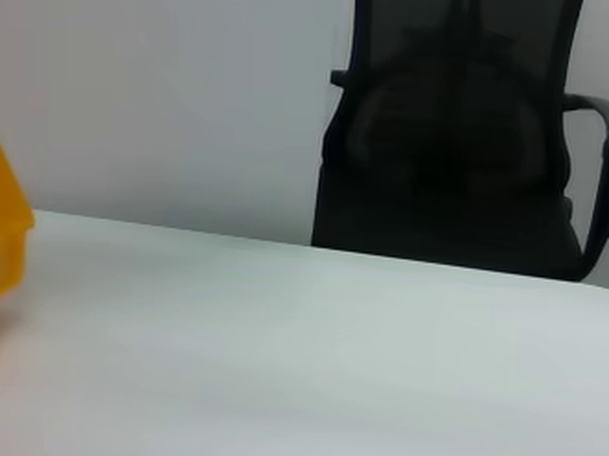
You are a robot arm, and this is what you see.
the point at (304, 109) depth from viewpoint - 872 mm
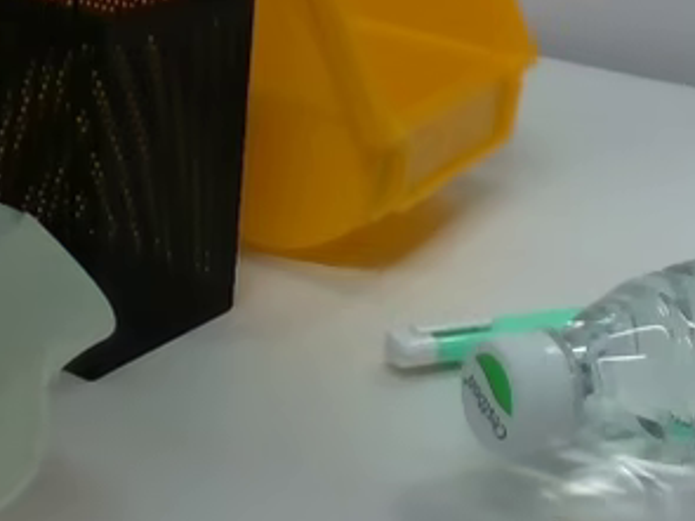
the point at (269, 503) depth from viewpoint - 378 mm
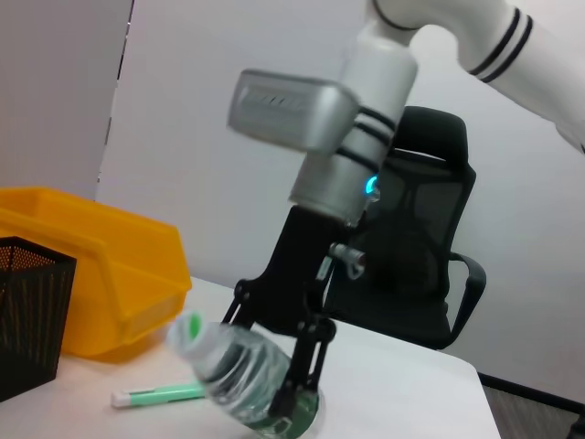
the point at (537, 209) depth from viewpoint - 2602 mm
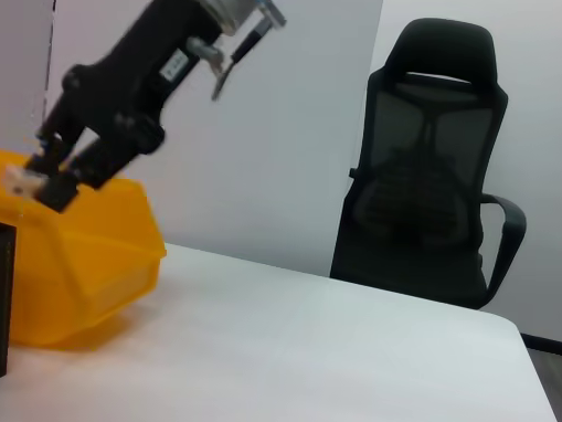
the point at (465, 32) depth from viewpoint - 2264 mm
